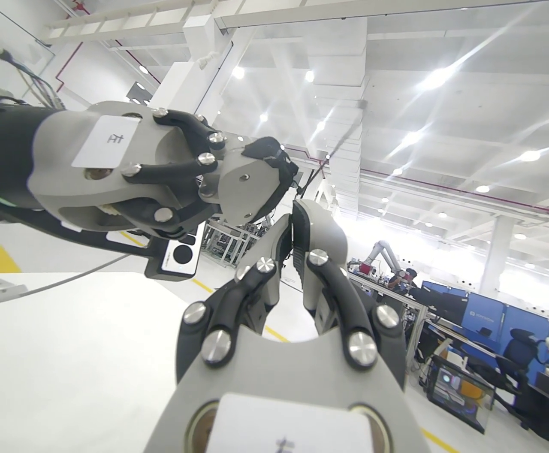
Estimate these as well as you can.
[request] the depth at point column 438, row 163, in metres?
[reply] Around 4.472 metres.
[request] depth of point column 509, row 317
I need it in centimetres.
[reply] Around 237.2 centimetres.
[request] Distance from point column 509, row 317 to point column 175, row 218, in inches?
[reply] Around 150.2 inches.
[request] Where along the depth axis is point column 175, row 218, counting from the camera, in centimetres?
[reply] Around 12.2 centimetres.
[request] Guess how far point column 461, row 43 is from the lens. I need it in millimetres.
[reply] Around 2484 millimetres.
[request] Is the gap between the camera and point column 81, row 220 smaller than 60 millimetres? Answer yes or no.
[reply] No.
